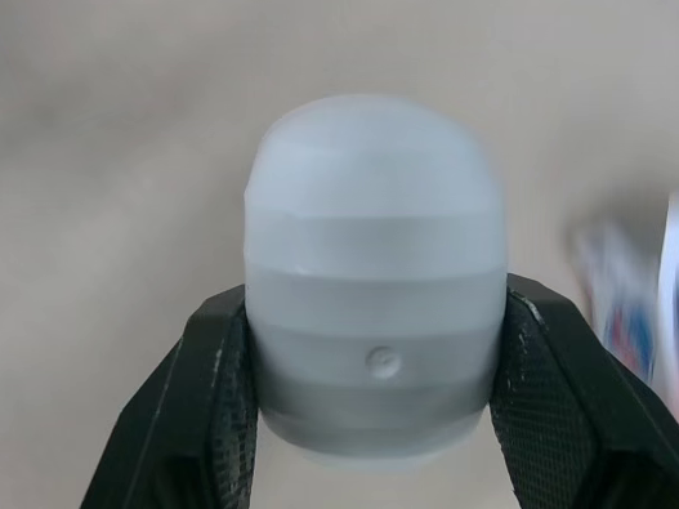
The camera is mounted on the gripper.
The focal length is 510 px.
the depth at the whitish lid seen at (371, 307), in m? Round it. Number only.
0.07
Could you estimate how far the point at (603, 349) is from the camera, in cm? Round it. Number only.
7
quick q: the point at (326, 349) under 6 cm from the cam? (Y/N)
N
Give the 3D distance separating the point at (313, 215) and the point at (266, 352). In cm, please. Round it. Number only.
2
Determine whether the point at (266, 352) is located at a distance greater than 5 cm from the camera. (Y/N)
Y
